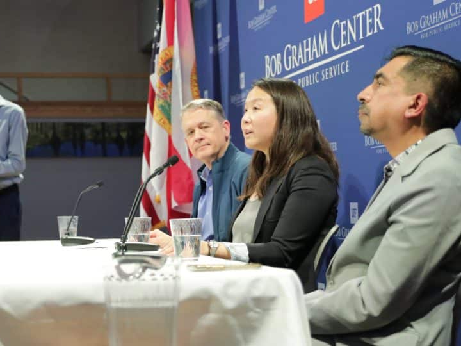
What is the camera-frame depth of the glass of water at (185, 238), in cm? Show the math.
Opposite edges: (185, 218), (185, 259)
Actual size across the line of sight: about 10.4 cm
Size in the image = 259 - 218 = 41 px
Focal length: about 720 px
Depth = focal length * actual size / size in the image = 720 * 10.4 / 41 = 182.6 cm
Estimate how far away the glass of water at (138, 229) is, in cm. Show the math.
Opposite edges: (139, 216), (139, 242)
Actual size across the line of sight: about 8.1 cm
Size in the image = 242 - 216 = 26 px
Depth = focal length * actual size / size in the image = 720 * 8.1 / 26 = 224.3 cm
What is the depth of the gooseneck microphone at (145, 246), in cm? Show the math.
Opposite edges: (171, 156), (148, 251)
Actual size across the line of sight: about 29.0 cm
Size in the image = sqrt((171 - 148)^2 + (251 - 156)^2) = 98 px
Depth = focal length * actual size / size in the image = 720 * 29.0 / 98 = 213.1 cm
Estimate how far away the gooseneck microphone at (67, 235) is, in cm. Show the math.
Opposite edges: (92, 184), (82, 245)
Actual size across the line of sight: about 20.8 cm
Size in the image = sqrt((92 - 82)^2 + (245 - 184)^2) = 62 px
Depth = focal length * actual size / size in the image = 720 * 20.8 / 62 = 241.5 cm
